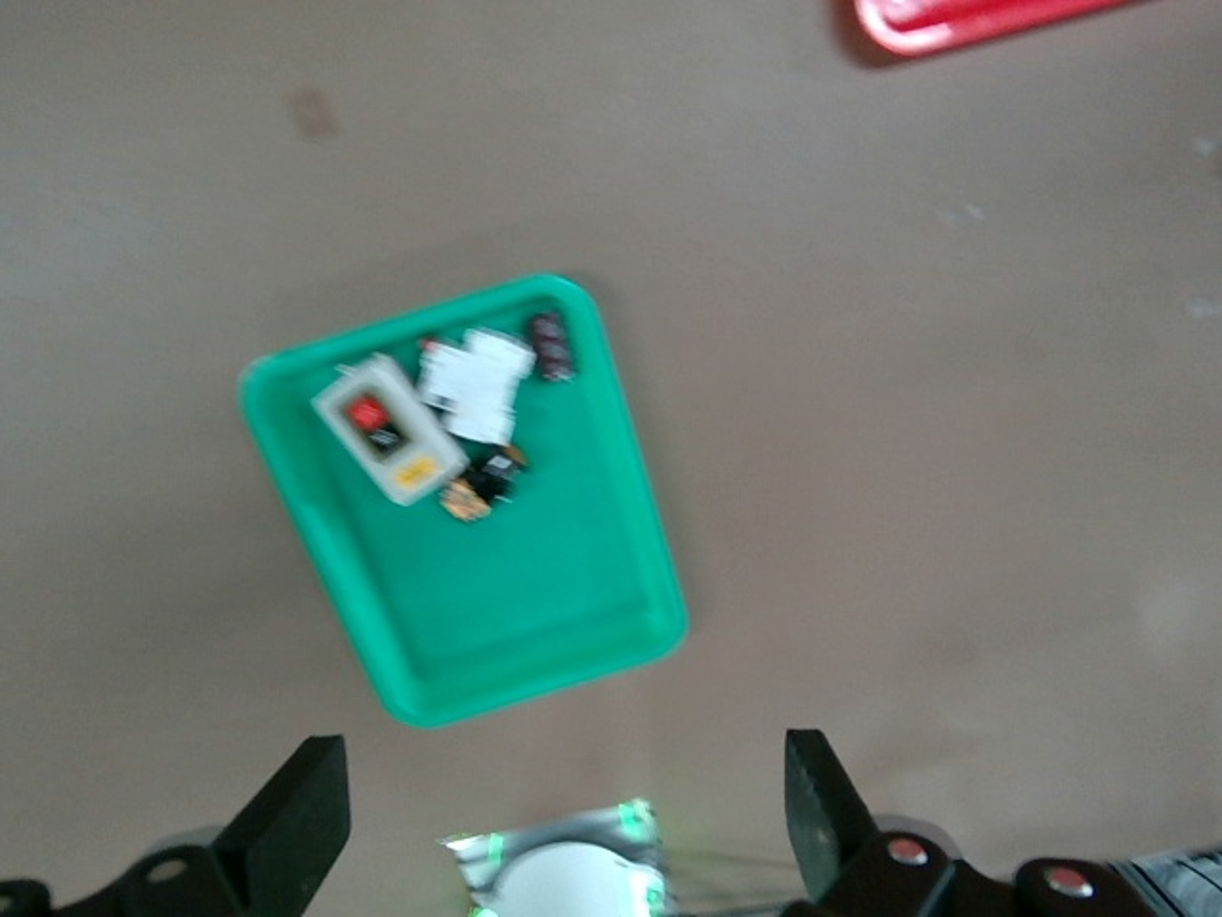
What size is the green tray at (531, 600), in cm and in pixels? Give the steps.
Actual size ~ 33.1 cm
Opposite edges: (406, 313), (523, 699)
Apparent size = sqrt((523 - 406)**2 + (699 - 313)**2) = 403 px
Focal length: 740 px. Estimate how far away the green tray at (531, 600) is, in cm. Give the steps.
Depth = focal length * actual size / apparent size = 740 * 33.1 / 403 = 60.8 cm
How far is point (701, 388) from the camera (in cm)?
59.0
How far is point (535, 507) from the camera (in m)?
0.605
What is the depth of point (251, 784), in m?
0.662
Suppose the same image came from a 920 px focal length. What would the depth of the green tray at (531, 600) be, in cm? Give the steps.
Depth = focal length * actual size / apparent size = 920 * 33.1 / 403 = 75.6 cm
